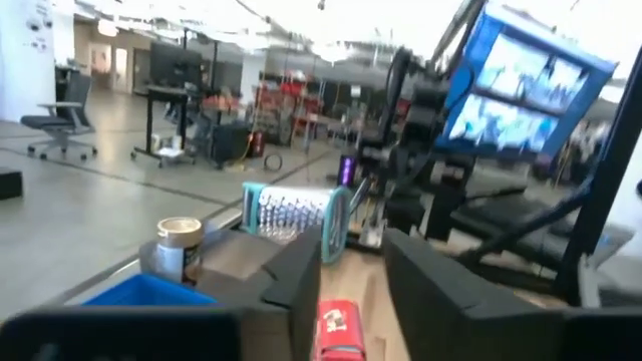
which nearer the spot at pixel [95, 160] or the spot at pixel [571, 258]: spot at pixel [571, 258]
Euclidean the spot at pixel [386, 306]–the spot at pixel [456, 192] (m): 0.60
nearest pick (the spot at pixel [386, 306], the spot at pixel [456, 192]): spot at pixel [386, 306]
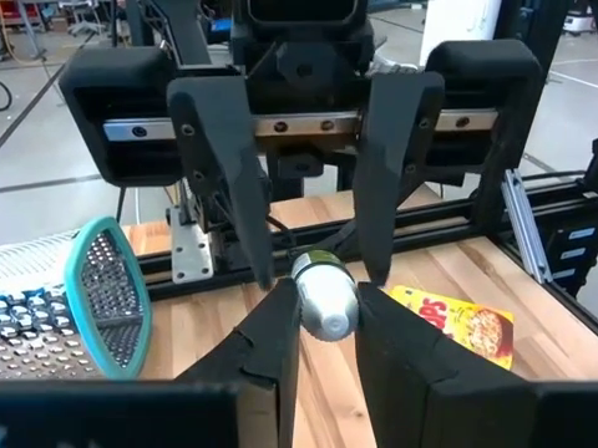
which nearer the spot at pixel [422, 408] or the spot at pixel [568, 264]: spot at pixel [422, 408]
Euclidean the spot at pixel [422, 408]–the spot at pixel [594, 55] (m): 5.54
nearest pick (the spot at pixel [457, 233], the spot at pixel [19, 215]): spot at pixel [457, 233]
